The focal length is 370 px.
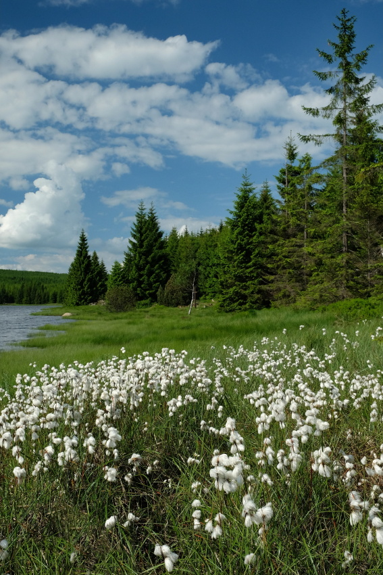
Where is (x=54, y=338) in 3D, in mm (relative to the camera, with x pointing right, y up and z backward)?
(-6959, -2588, -18781)

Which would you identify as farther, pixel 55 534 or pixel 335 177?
pixel 335 177

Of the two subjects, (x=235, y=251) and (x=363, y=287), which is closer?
(x=363, y=287)

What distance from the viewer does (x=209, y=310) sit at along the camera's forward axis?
3491 centimetres

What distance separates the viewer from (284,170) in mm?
36500

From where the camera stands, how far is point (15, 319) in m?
37.7

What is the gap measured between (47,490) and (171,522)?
91cm

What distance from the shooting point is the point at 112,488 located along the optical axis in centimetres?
291

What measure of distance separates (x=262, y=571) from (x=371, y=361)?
18.0 ft

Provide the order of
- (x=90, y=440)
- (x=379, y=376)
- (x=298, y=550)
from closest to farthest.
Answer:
(x=298, y=550)
(x=90, y=440)
(x=379, y=376)

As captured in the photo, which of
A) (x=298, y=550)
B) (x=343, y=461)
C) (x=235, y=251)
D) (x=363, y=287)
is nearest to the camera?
(x=298, y=550)

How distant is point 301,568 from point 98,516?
1394 mm

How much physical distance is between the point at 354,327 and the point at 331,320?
252cm

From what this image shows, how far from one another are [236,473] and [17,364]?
10.4 metres

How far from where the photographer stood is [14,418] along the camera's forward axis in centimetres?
419

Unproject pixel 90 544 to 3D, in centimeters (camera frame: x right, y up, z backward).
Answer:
(-65, -165, -238)

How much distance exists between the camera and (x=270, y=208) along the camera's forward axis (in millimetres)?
36812

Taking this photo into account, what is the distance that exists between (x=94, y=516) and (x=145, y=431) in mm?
1239

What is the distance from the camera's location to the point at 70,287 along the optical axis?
63.6m

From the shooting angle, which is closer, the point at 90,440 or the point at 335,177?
the point at 90,440

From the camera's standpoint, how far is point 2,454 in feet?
11.3

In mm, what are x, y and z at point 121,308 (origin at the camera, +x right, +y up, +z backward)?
(-7914, -2420, -42094)

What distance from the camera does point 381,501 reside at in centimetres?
250
